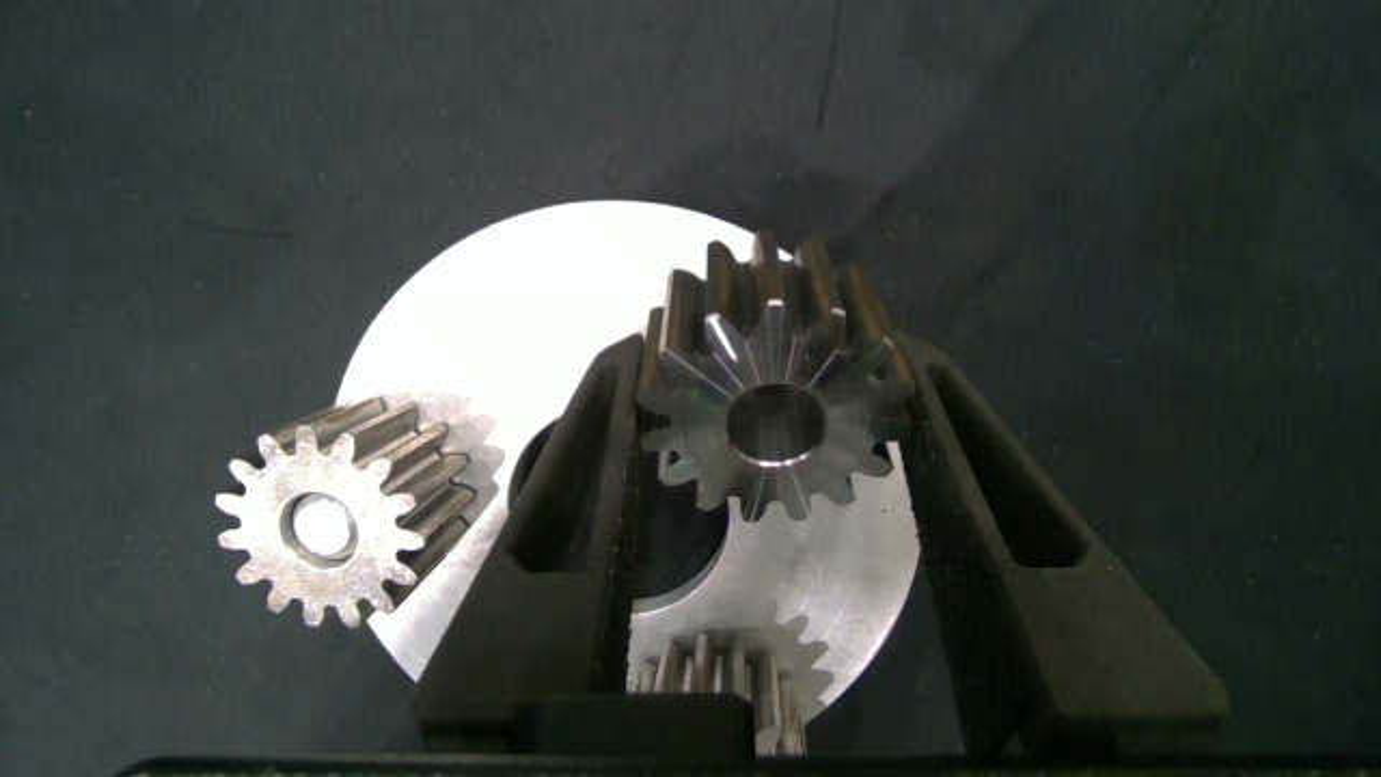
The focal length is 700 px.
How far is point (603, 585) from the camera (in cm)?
7.4
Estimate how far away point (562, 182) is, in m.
0.154
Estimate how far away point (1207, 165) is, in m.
0.145
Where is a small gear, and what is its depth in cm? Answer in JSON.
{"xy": [780, 400], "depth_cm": 10.5}
